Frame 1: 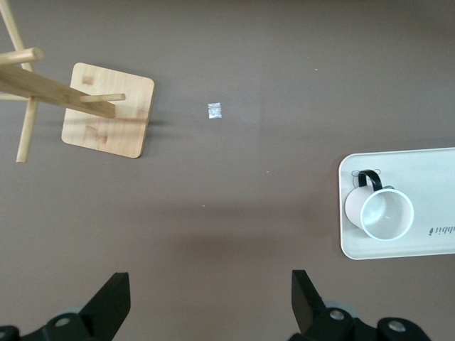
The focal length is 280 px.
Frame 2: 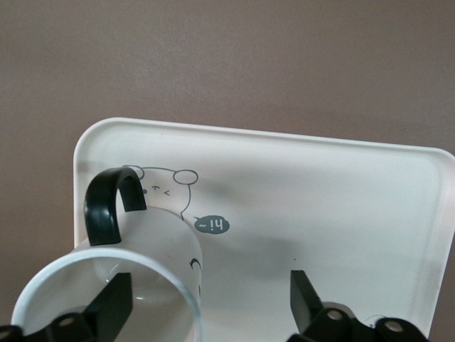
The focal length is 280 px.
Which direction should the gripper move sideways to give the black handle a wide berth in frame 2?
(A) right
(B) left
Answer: (A)
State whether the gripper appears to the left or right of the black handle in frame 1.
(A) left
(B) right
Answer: (A)
